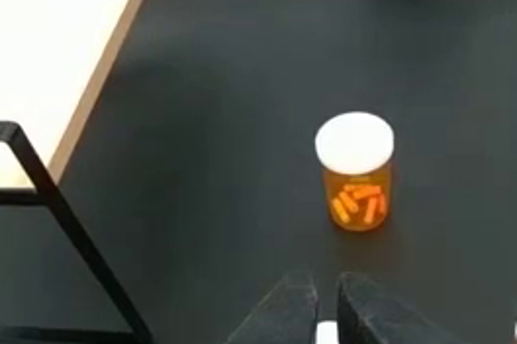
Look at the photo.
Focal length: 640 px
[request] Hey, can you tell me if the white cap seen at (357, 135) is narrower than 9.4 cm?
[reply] yes
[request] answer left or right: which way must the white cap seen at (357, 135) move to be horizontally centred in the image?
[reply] left
